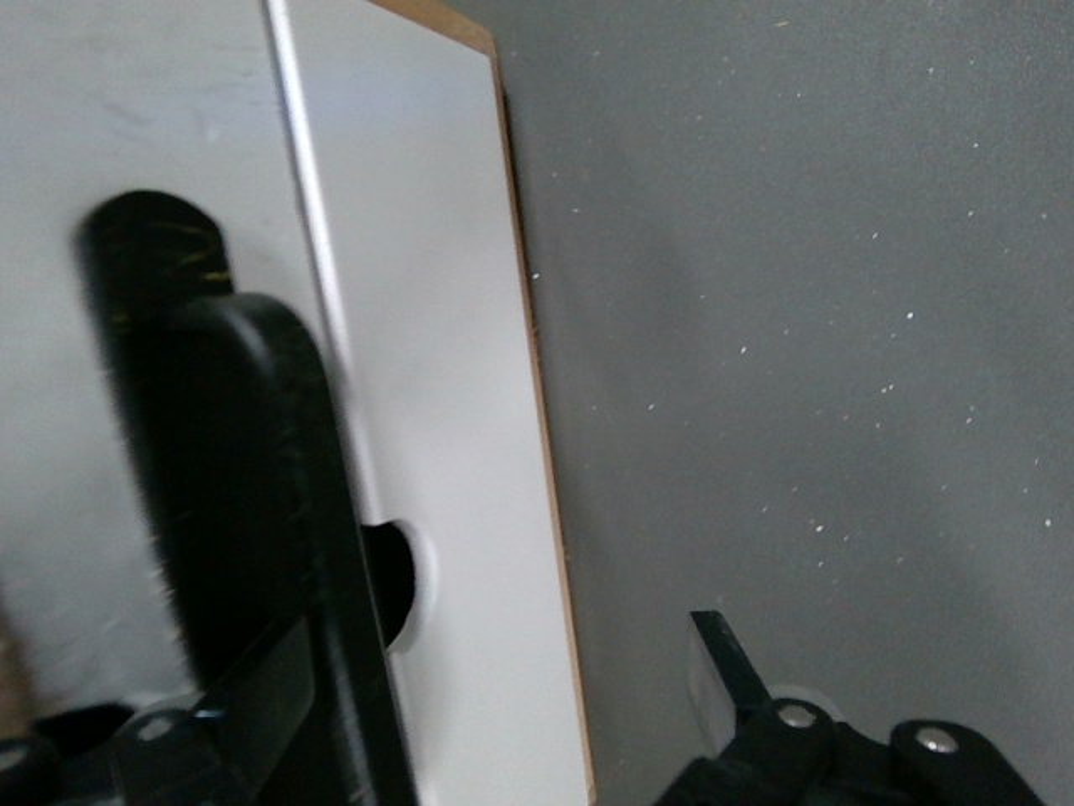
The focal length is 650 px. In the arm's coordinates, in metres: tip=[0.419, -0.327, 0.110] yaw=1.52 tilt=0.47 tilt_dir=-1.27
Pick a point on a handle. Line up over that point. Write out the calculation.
Handle: at (185, 418)
Going straight down, the gripper lands at: (642, 496)
Error right in the image ≈ -0.039 m
Error up in the image ≈ 0.070 m
Image right, in the arm's axes = (cos(yaw), sin(yaw)) = (cos(1.52), sin(1.52)) = (0.051, 0.999)
Image up, in the arm's axes = (-sin(yaw), cos(yaw)) = (-0.999, 0.051)
Move = error right × image right + error up × image up = -0.039 × (0.051, 0.999) + 0.070 × (-0.999, 0.051) = (-0.072, -0.035) m
New position = tip + move = (0.419, -0.327) + (-0.072, -0.035) = (0.347, -0.362) m
Distance to move = √((-0.072)² + (-0.035)²) = 0.080 m
Lined up to begin with (within 0.02 m)? 0.080 ≥ 0.02, so no
